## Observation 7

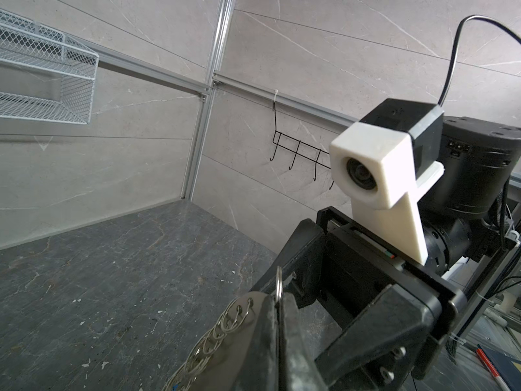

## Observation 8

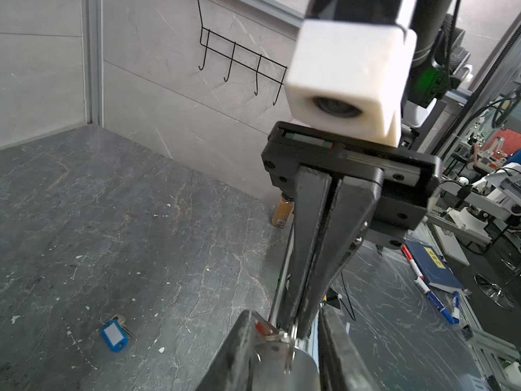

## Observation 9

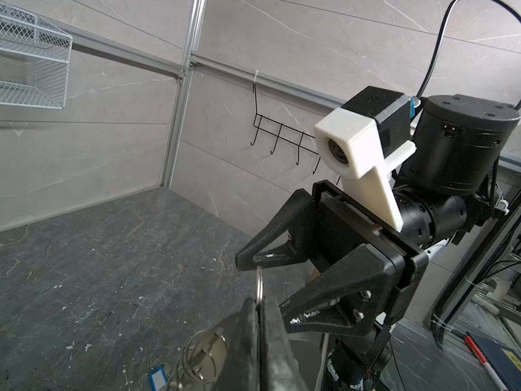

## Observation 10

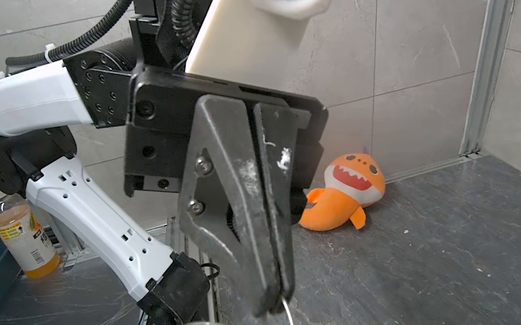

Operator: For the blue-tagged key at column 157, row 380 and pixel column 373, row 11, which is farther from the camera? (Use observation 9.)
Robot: Pixel column 373, row 11.
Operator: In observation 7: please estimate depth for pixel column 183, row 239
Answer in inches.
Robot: 28.0 in.
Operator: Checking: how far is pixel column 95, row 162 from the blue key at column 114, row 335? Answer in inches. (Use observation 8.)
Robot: 17.9 in.
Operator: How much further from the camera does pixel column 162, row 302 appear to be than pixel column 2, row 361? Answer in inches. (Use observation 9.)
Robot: 6.2 in.
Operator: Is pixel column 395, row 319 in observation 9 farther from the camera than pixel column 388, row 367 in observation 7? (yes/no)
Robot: Yes.
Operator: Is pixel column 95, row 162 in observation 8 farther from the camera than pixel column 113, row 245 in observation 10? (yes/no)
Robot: Yes.
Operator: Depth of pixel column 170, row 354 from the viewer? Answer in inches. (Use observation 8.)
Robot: 15.9 in.
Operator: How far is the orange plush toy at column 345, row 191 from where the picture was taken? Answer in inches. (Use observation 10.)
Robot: 25.8 in.
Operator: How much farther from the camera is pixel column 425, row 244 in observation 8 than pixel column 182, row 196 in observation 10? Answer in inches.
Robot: 27.9 in.
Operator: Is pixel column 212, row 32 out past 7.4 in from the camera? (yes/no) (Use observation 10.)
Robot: No.
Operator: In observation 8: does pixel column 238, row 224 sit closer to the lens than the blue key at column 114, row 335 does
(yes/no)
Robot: No.
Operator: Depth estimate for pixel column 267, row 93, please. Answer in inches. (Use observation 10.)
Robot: 6.5 in.
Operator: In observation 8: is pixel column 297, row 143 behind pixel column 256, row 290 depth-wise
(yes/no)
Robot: No.
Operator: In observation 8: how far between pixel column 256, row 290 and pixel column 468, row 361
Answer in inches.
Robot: 20.7 in.
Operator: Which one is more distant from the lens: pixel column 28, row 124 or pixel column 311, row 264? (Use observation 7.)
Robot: Pixel column 28, row 124.
